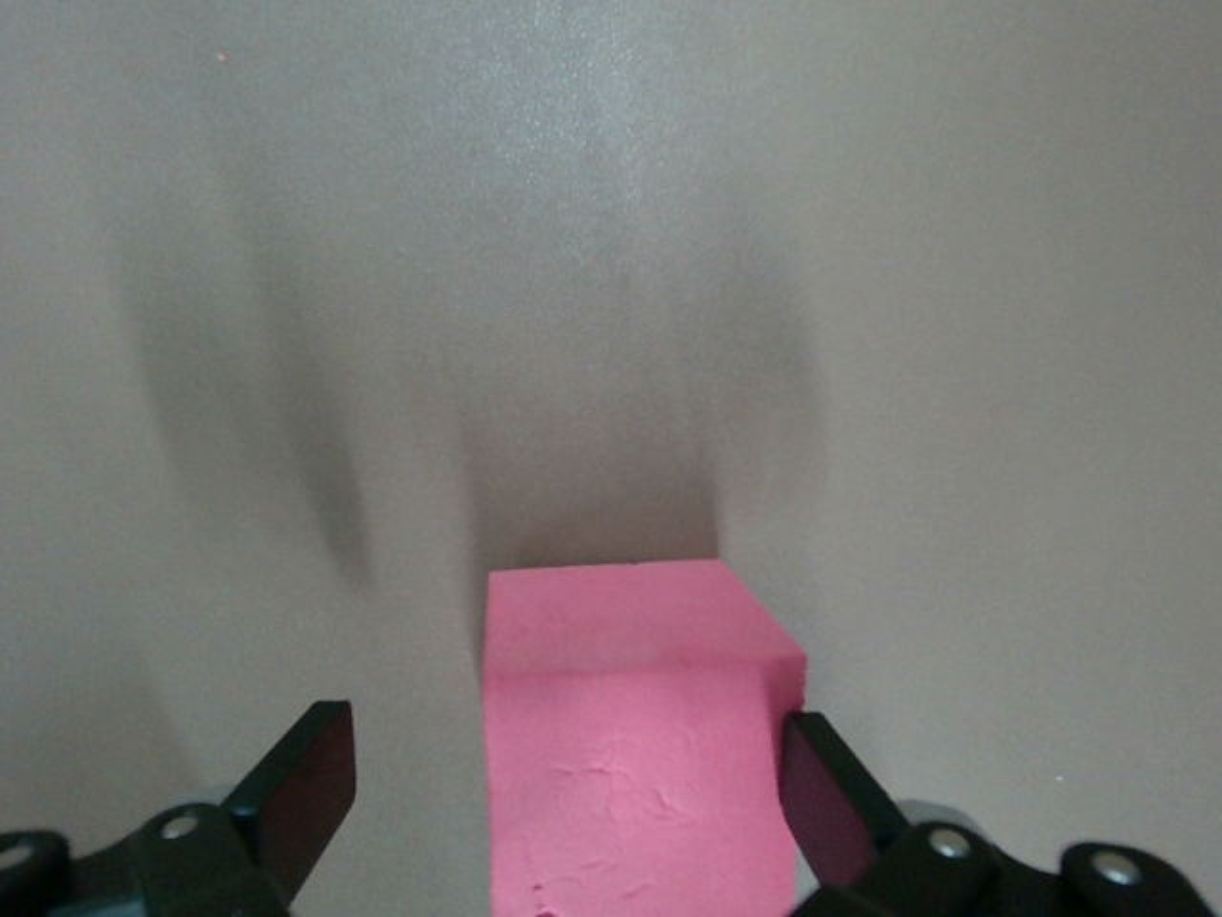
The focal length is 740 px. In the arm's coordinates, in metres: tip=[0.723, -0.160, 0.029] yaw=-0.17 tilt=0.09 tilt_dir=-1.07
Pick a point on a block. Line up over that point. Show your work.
Block: pixel (642, 682)
Where the gripper would land: (570, 746)
Error right in the image ≈ 0.014 m
Error up in the image ≈ 0.027 m
Image right, in the arm's axes = (cos(yaw), sin(yaw)) = (cos(-0.17), sin(-0.17)) = (0.986, -0.169)
Image up, in the arm's axes = (-sin(yaw), cos(yaw)) = (0.169, 0.986)
Move = error right · image right + error up · image up = 0.014 · (0.986, -0.169) + 0.027 · (0.169, 0.986) = (0.018, 0.024) m
Goal = tip + move = (0.723, -0.160) + (0.018, 0.024) = (0.741, -0.136) m
Length of the move = √(0.018² + 0.024²) = 0.030 m
Lined up already (within 0.02 m)? 0.030 ≥ 0.02, so no
